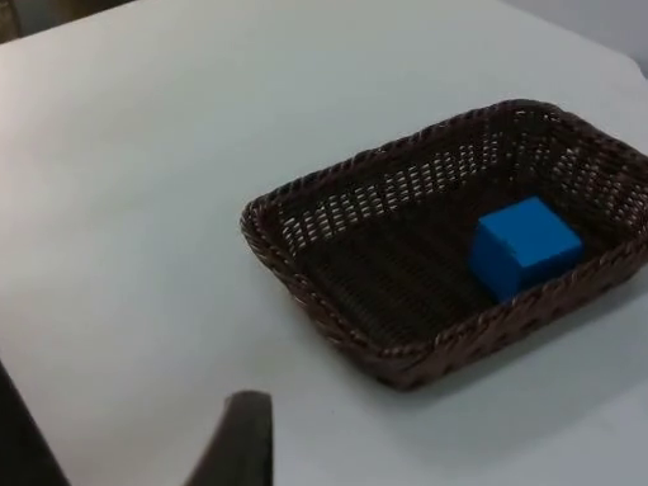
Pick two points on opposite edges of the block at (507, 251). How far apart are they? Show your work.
Real size ≈ 7.2 cm
Edges: (471, 269), (566, 224)
Apparent size = √((566 − 471)² + (269 − 224)²) = 105 px
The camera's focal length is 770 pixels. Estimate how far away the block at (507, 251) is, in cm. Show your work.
Depth = focal length × real size ÷ apparent size = 770 × 7.2 ÷ 105 = 52.8 cm
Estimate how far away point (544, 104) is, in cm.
64.8
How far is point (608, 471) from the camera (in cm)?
46.7
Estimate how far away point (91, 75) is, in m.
0.849
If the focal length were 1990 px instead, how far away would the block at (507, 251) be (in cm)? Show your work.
Depth = focal length × real size ÷ apparent size = 1990 × 7.2 ÷ 105 = 136.5 cm
